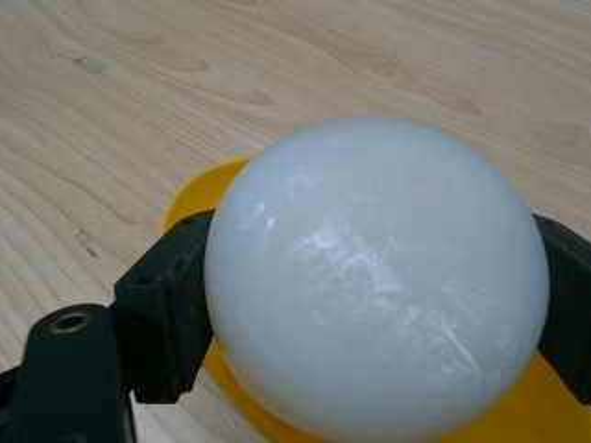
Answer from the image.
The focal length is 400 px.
Q1. Does the gap between the lens and pixel x=191, y=124 exceed 100 mm? True or false?
A1. True

Q2. In three-dimensional space, how far apart are pixel x=137, y=279 and pixel x=224, y=48? (Unit: millimeters)
A2. The Euclidean distance from pixel x=137, y=279 to pixel x=224, y=48 measures 212 mm.

Q3. For this image, determine the depth of pixel x=224, y=48. (Unit: millimeters)
A3. Pixel x=224, y=48 lies at roughly 247 mm from the camera.

Q4. Estimate the distance that separates pixel x=274, y=96 and pixel x=191, y=124. (Unit: millimeters)
A4. Taking depth into account, pixel x=274, y=96 and pixel x=191, y=124 are 47 mm apart.

Q5. checking depth order, pixel x=274, y=96 or pixel x=560, y=371 nearer the camera?
A5. For pixel x=274, y=96 versus pixel x=560, y=371, closer to the camera is pixel x=560, y=371.

Q6. I'd like the distance from the camera to pixel x=569, y=37. (Unit: millimeters)
A6. The range from the camera to pixel x=569, y=37 is 222 mm.

